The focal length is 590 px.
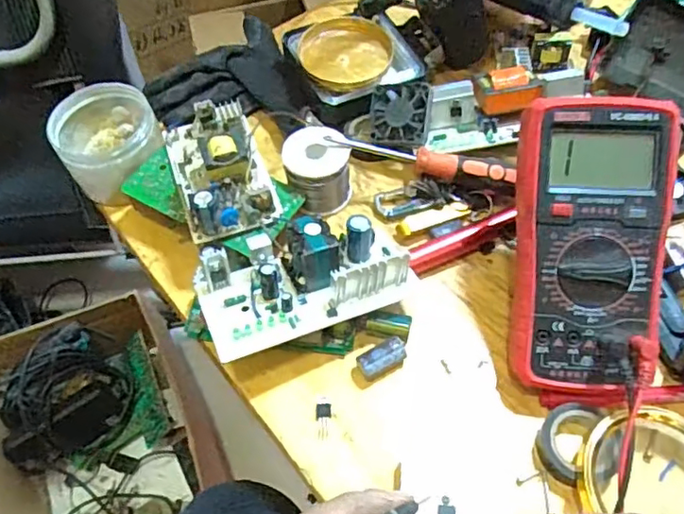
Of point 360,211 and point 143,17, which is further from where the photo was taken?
point 143,17

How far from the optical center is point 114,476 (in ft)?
2.92

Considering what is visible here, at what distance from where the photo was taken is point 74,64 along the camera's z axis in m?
0.67

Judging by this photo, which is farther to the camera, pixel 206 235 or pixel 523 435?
pixel 206 235

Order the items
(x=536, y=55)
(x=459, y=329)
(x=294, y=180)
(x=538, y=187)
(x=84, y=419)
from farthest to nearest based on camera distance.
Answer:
(x=84, y=419) → (x=536, y=55) → (x=294, y=180) → (x=459, y=329) → (x=538, y=187)

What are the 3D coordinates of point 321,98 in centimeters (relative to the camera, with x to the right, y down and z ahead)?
(-1.7, -13.6, 50.7)

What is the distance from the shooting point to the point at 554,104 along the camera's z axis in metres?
0.36

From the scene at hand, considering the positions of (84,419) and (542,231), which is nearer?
(542,231)

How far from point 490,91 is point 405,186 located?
103 millimetres

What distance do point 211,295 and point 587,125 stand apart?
26.6 centimetres

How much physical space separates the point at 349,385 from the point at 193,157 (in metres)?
0.22

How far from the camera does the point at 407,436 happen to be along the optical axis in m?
0.39

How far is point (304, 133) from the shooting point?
18.54 inches

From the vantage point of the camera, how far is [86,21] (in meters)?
0.64

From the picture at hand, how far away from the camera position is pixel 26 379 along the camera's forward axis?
81.0 centimetres

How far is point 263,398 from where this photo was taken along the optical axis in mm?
410

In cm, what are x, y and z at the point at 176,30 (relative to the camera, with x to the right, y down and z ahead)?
(-34.0, -46.3, 121.0)

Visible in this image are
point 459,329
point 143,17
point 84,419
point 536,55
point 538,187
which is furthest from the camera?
point 143,17

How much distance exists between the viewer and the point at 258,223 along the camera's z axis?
441mm

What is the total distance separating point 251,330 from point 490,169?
0.22 metres

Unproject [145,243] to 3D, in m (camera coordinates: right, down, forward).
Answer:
(-0.161, -0.011, 0.484)

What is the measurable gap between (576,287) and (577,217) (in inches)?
1.72

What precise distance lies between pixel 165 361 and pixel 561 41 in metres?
0.64
